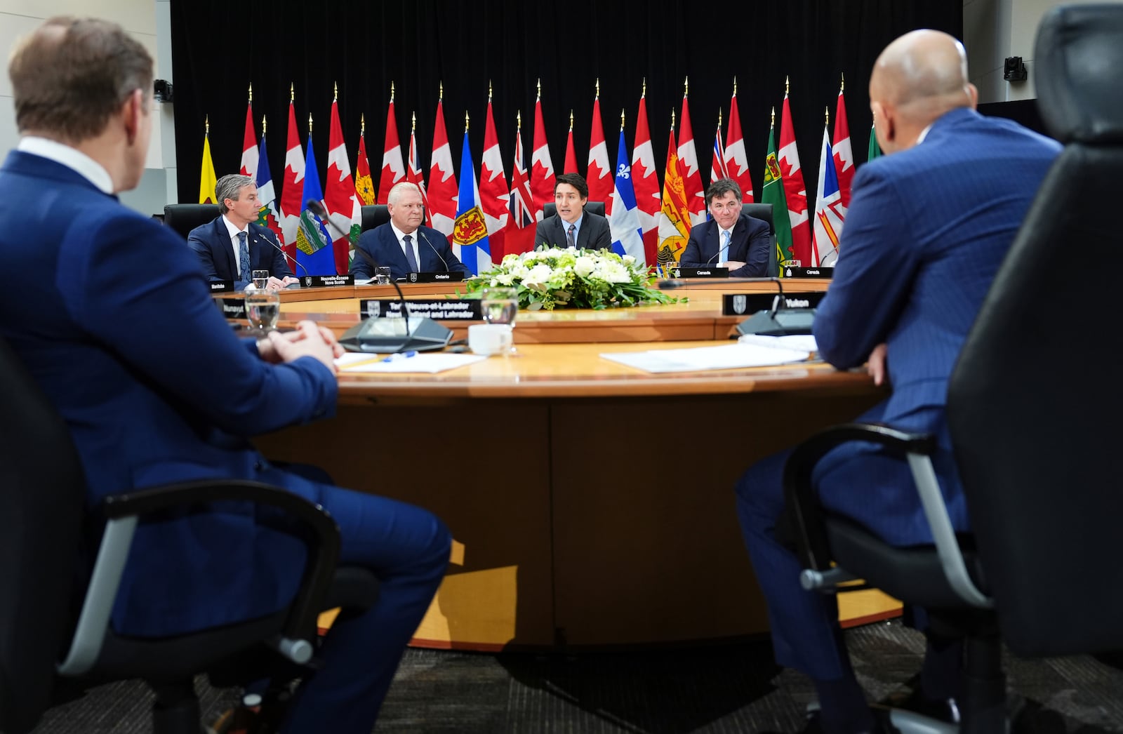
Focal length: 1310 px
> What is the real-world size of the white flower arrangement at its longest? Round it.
2 ft
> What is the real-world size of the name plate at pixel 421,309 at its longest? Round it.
1 ft
